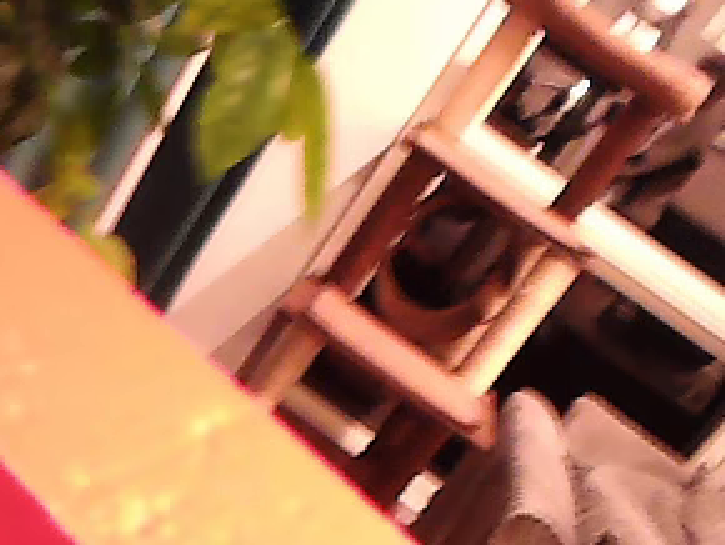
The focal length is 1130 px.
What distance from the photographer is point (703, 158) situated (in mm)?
3188

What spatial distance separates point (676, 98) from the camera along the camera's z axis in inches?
56.41

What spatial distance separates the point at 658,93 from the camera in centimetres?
144.2

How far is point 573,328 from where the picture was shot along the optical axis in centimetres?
322.5

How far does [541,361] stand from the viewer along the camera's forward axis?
3.254m

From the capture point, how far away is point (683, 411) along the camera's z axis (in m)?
3.209

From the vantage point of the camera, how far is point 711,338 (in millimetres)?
3164

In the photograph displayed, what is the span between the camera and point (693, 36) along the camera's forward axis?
3140mm

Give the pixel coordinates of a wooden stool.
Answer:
(463, 241)
